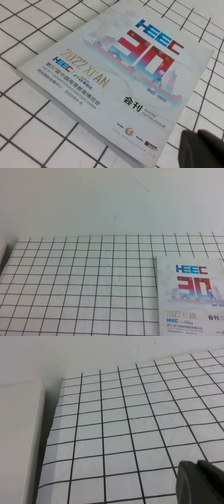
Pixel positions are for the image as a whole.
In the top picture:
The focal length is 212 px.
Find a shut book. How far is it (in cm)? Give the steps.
Position in the image: (115, 80)
Endpoints: (75, 30), (181, 114)
Apparent size = sqrt((181 - 75)^2 + (114 - 30)^2) = 135 px
Actual size ≈ 21.0 cm
Distance from the camera = focal length * actual size / apparent size = 212 * 21.0 / 135 = 33.0 cm
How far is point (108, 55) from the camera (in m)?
0.34
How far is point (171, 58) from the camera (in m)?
0.38
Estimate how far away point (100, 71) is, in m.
0.31
